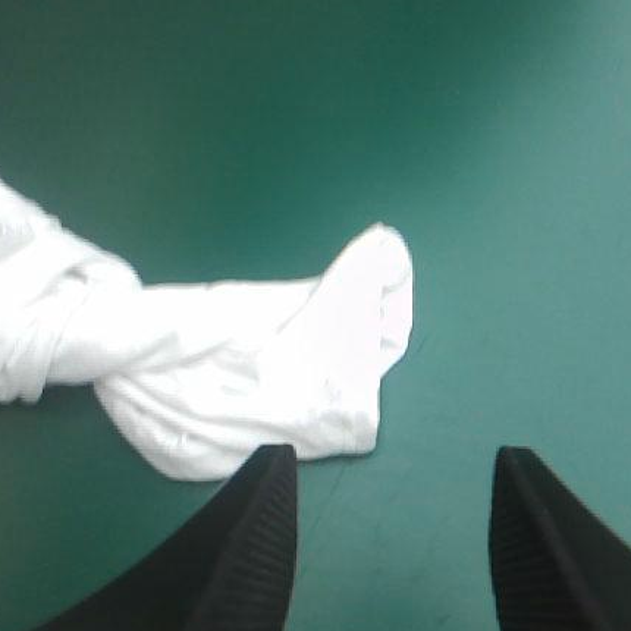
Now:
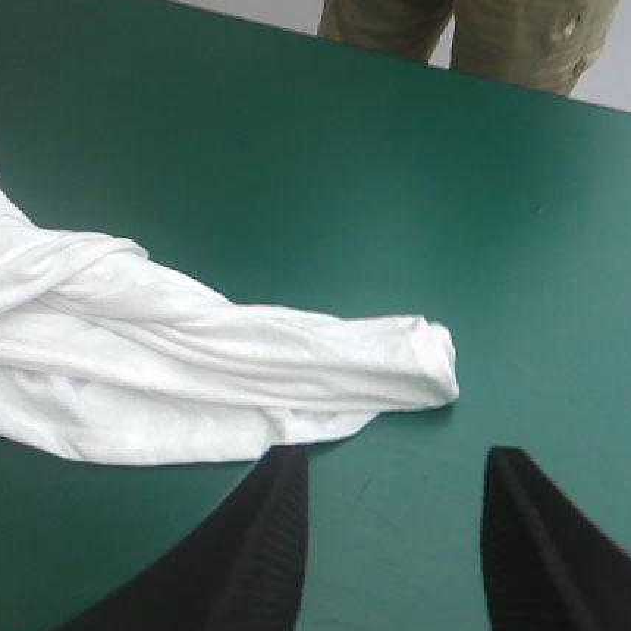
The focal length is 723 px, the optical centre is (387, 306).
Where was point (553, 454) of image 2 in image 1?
[625, 323]
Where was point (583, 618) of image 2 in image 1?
on the gripper
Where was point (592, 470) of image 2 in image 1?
out of view
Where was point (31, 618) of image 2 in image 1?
[75, 465]
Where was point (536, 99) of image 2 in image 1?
out of view
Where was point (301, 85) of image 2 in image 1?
out of view
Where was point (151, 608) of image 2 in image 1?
on the gripper
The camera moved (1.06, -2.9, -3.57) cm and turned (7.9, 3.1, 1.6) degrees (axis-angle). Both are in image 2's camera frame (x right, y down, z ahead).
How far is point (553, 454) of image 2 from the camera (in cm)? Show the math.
In image 1: (625, 323)
Lens distortion: small
With the camera's turn undone = (625, 323) rotated by (-7.9, -3.1, -1.6) degrees = (587, 416)
Shift in y = 416 - 454 = -38 px
Pixels from centre = 416 - 306 = 110 px
Depth = (focal length * move down - pixels from centre * move ahead) / shift = (723 * (-2.9) - 110 * (-3.57)) / (-38) = (-2096.7 - (-392.7)) / (-38) = -1704 / (-38) = 44.8 cm
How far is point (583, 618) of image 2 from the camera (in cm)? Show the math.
In image 1: it moves with the camera, so can't triangulate
Depth by eye ≈ 7.2 cm
